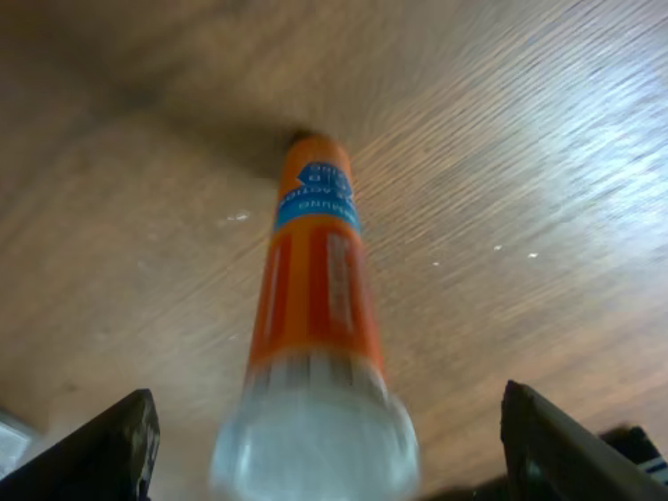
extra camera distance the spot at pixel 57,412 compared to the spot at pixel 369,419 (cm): 19.2
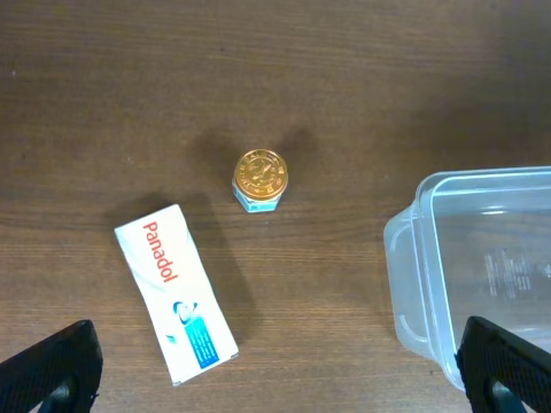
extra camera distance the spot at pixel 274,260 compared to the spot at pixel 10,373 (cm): 24.4
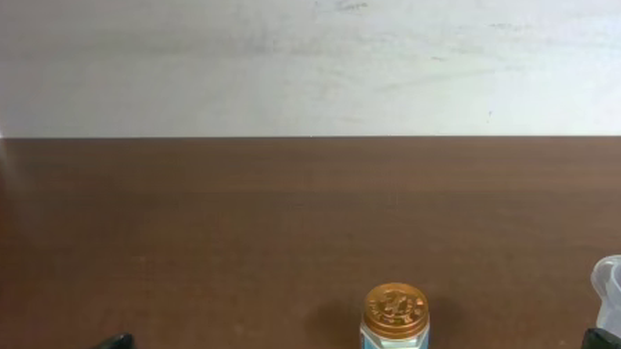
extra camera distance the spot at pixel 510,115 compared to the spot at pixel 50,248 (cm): 14.3
